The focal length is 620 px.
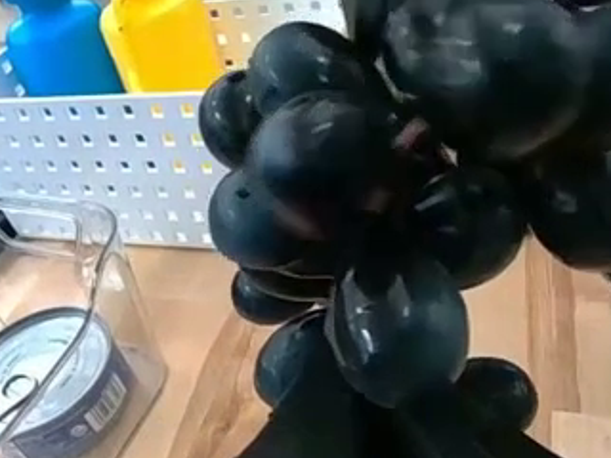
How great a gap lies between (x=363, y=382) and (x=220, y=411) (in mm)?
266

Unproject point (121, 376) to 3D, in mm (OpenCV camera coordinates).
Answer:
(-103, 83, 342)

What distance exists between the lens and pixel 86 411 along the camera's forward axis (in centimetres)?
31.7

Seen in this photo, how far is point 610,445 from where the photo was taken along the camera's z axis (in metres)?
0.275

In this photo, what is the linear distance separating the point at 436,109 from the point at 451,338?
3.4 cm

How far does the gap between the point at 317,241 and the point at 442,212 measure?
0.82 inches

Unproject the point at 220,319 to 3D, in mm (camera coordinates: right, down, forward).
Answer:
(-53, 57, 385)

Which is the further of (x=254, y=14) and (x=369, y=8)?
(x=254, y=14)

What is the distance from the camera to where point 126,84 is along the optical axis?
446 mm

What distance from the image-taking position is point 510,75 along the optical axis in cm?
8.6

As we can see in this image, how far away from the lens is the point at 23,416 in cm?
30.5

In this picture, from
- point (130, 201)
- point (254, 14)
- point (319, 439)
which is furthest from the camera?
point (254, 14)

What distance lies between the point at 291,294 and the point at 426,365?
0.040 m

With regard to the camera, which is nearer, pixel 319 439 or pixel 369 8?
pixel 319 439

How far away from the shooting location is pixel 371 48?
10.2cm

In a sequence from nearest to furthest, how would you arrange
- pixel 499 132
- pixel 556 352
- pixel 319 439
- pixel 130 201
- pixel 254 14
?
1. pixel 319 439
2. pixel 499 132
3. pixel 556 352
4. pixel 130 201
5. pixel 254 14

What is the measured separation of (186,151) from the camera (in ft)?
1.246

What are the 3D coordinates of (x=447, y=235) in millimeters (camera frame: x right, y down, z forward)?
(23, 1, 98)

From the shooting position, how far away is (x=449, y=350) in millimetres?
86

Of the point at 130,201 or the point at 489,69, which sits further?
the point at 130,201

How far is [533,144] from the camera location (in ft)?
0.306
